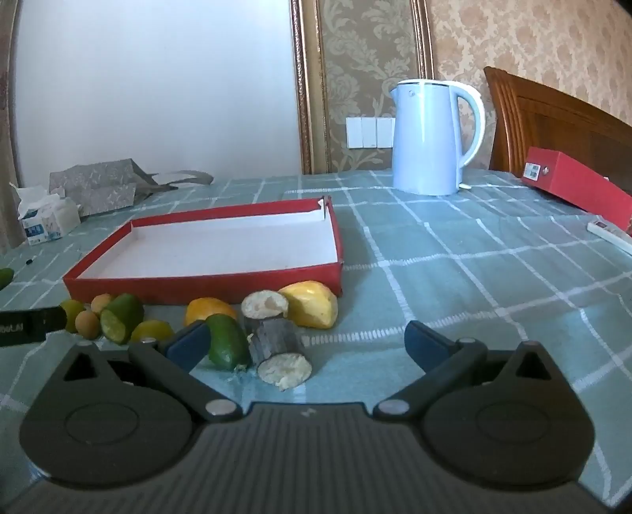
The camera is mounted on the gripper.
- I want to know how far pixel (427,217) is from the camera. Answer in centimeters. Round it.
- 43 centimeters
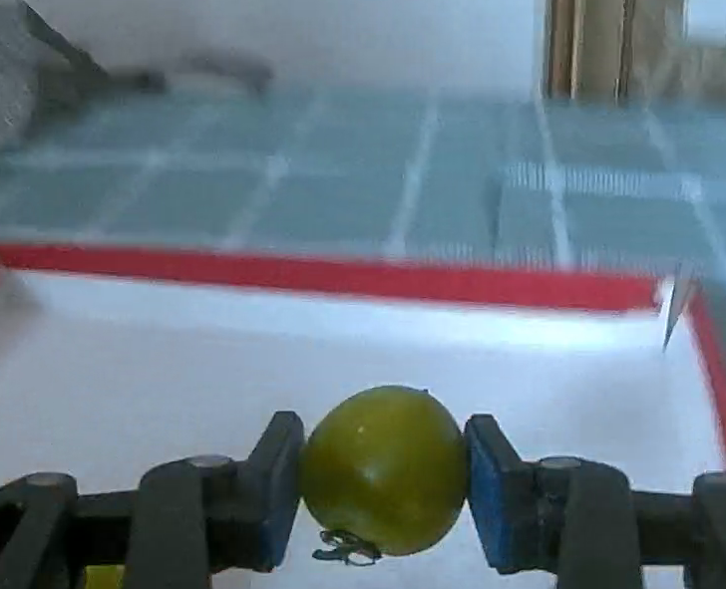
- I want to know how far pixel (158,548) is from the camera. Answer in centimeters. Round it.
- 7 centimeters
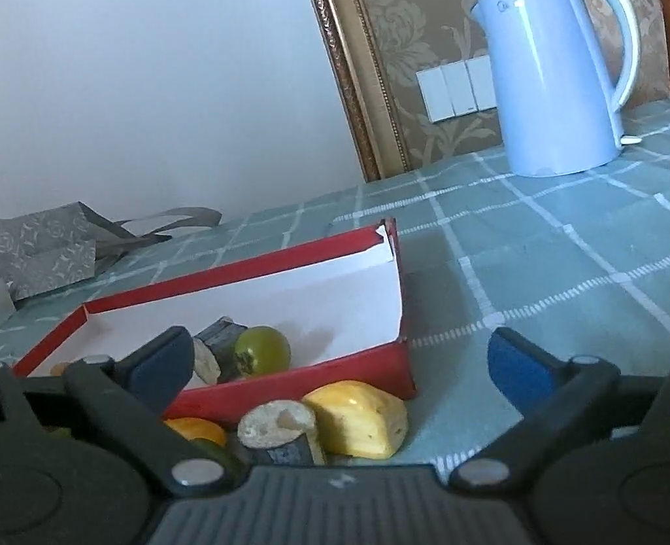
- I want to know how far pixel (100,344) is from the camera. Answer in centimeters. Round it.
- 41 centimeters
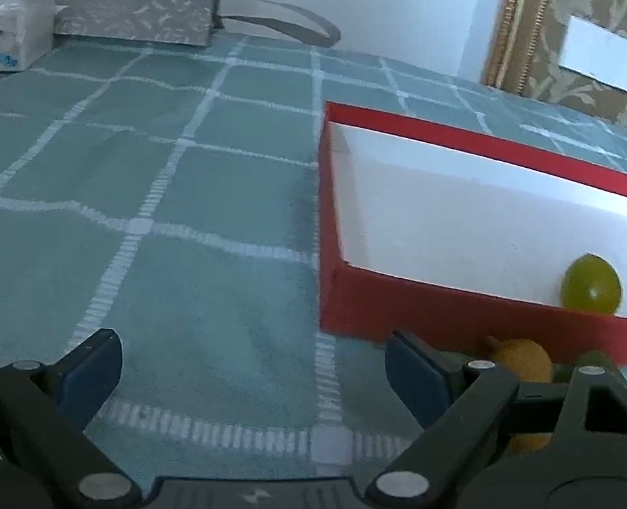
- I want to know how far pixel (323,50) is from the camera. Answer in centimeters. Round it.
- 61 centimeters
